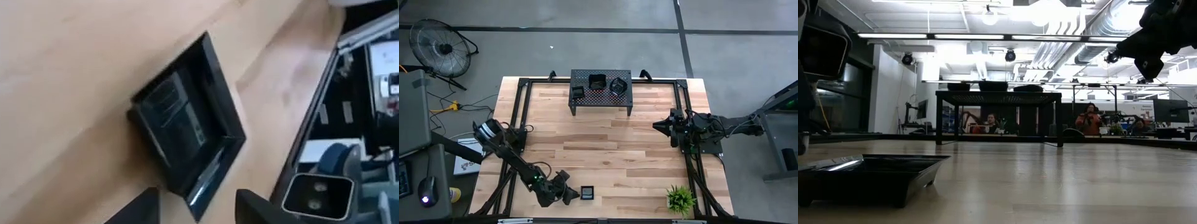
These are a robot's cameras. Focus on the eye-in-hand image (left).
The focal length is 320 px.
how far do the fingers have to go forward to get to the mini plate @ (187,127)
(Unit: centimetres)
4.6 centimetres
